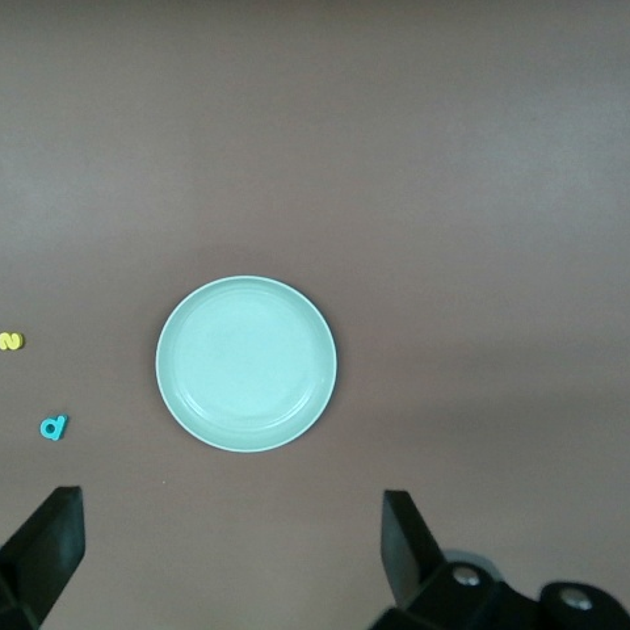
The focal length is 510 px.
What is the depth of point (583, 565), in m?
0.609
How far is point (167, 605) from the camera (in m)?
0.625
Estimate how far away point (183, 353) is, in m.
0.572
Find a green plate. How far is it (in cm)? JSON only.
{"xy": [246, 362], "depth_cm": 57.6}
